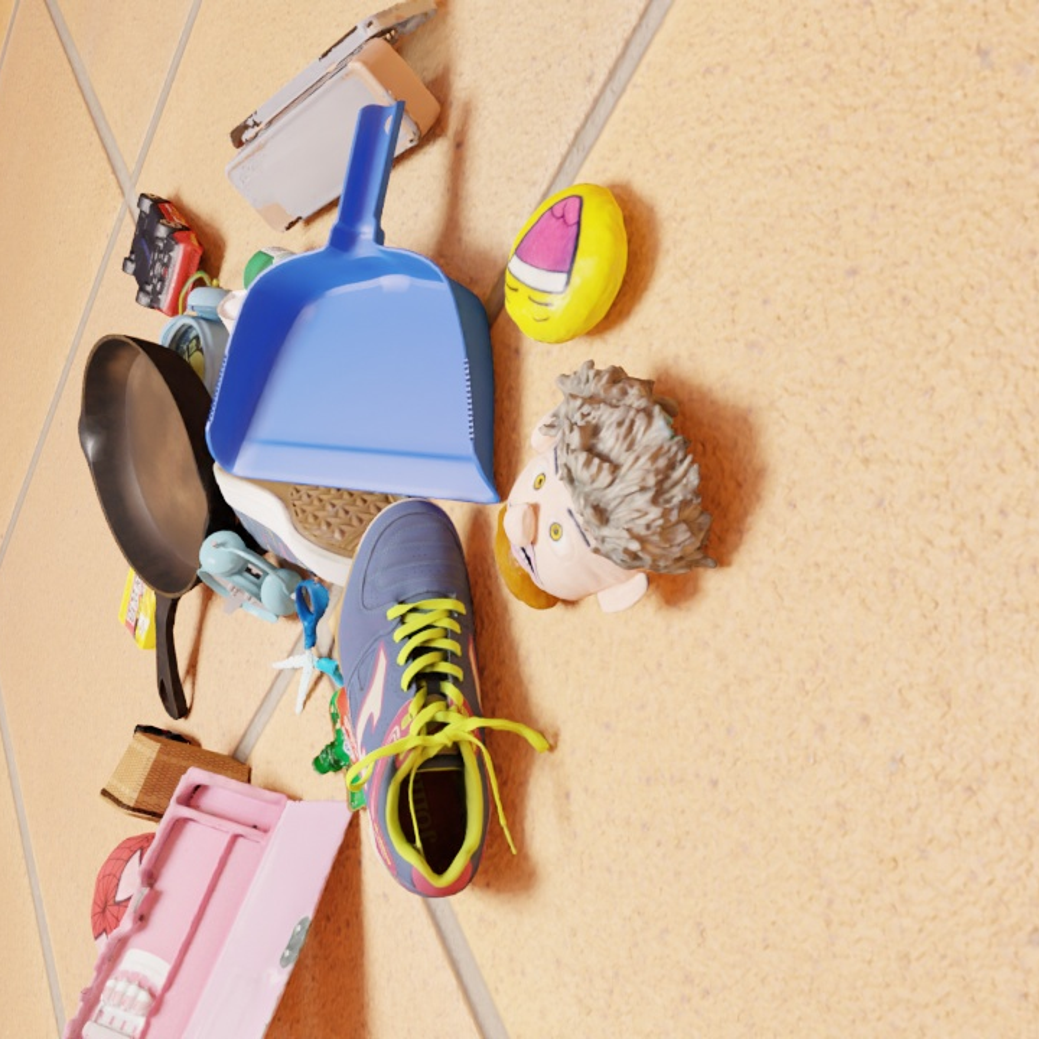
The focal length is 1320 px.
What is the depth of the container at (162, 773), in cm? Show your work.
Opposite edges: (132, 735), (249, 782)
Physical size across the view ≈ 10.3 cm
Size in pixels = √((249 - 132)² + (782 - 735)²) = 126 px
Distance from the camera = focal length × physical size / size in pixels = 1320 × 10.3 / 126 = 107.9 cm
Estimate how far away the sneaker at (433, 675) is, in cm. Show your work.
Opposite edges: (372, 521), (514, 849)
Physical size across the view ≈ 21.4 cm
Size in pixels = √((514 - 372)² + (849 - 521)²) = 357 px
Distance from the camera = focal length × physical size / size in pixels = 1320 × 21.4 / 357 = 79.1 cm
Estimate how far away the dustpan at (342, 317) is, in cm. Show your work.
Opposite edges: (369, 104), (367, 492)
Physical size across the view ≈ 26.2 cm
Size in pixels = √((369 - 367)² + (492 - 104)²) = 388 px
Distance from the camera = focal length × physical size / size in pixels = 1320 × 26.2 / 388 = 89.1 cm
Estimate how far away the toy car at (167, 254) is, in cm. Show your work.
Opposite edges: (170, 201), (145, 308)
Physical size across the view ≈ 10.7 cm
Size in pixels = √((170 - 145)² + (308 - 201)²) = 110 px
Distance from the camera = focal length × physical size / size in pixels = 1320 × 10.7 / 110 = 128.4 cm
